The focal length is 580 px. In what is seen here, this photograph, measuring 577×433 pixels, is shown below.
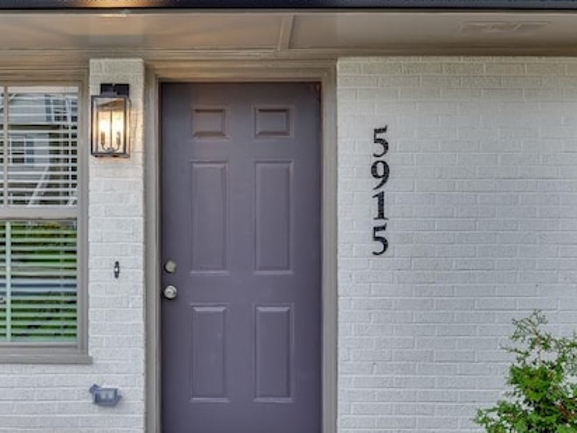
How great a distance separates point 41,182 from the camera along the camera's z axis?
10.3 feet

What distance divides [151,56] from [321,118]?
0.97 metres

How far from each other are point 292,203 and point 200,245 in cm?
56

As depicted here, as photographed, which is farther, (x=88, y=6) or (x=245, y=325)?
(x=245, y=325)

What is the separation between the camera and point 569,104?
10.6ft

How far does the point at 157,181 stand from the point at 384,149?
1.23 metres

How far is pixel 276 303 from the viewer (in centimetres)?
324

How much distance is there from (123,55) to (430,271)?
6.50ft

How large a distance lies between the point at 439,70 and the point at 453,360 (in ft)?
5.02

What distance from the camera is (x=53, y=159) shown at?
315 cm

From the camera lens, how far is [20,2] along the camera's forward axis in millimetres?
2224

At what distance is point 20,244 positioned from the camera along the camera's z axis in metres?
3.13

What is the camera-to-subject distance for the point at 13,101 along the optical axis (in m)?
3.16

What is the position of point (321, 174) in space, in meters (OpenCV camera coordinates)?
(0.18, -0.23, 3.25)

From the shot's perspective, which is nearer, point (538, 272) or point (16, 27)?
point (16, 27)

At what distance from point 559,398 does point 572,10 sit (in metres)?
1.50

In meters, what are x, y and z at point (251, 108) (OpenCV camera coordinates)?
(-0.21, -0.60, 3.28)

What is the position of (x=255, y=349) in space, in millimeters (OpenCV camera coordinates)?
(-186, 745, 3233)

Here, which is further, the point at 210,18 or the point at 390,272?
the point at 390,272

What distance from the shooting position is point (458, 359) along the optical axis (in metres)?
3.13

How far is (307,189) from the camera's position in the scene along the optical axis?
3.27 m
